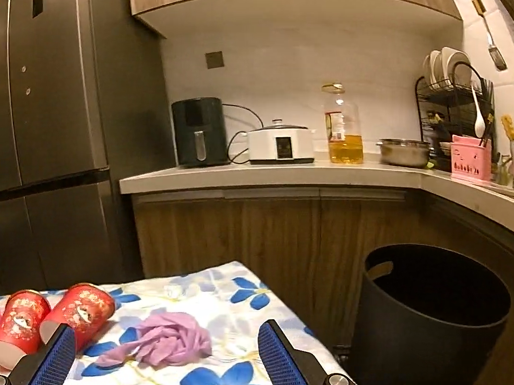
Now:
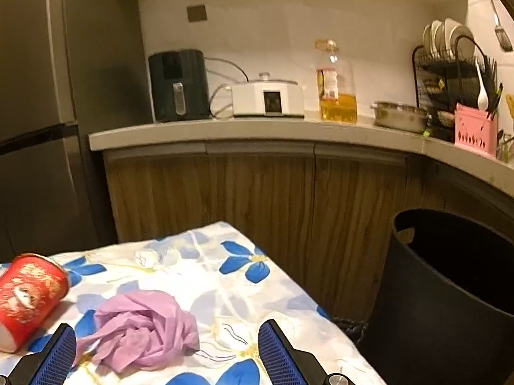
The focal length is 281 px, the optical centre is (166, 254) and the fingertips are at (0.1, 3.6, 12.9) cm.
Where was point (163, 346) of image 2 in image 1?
[186, 348]
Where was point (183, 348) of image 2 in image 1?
[200, 351]
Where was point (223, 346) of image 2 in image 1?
[229, 352]
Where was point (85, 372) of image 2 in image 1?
[129, 366]
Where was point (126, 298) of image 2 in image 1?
[159, 317]
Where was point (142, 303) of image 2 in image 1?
[171, 320]
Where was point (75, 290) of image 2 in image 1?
[118, 313]
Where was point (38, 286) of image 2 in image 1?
[94, 307]
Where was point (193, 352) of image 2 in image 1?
[207, 356]
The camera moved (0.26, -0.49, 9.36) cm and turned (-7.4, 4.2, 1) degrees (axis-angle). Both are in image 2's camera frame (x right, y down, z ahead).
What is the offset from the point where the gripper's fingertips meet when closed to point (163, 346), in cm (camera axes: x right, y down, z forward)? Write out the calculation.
In image 1: (186, 348)
Lens distortion: small
Corrected for the turn = (186, 348) rotated by (7.4, -4.2, -1) degrees = (166, 309)
Shift in y = 309 - 346 = -37 px
Pixels from centre = 309 - 254 = 55 px
Depth = (focal length * move down - pixels from centre * move ahead) / shift = (281 * (-0.49) - 55 * 9.36) / (-37) = (-137.69 - 514.8) / (-37) = -652.49 / (-37) = 17.6 cm
Right of the camera ~ -0.2 cm
Down from the camera ~ 6.0 cm
Offset = (right, down, depth) - fingertips = (-0.2, 6.0, 17.6) - (0.1, 3.6, 12.9) = (-0.3, 2.4, 4.7) cm
Between the fingers? no
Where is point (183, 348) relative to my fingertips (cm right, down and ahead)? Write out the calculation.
In image 1: (200, 351)
Lens distortion: too large to triangulate
Depth ~ 21.0 cm
Right of the camera ~ 1.3 cm
Down from the camera ~ 7.3 cm
Offset = (right, down, depth) - fingertips = (1.3, 7.3, 21.0) - (0.1, 3.6, 12.9) = (1.2, 3.7, 8.1) cm
Between the fingers? no
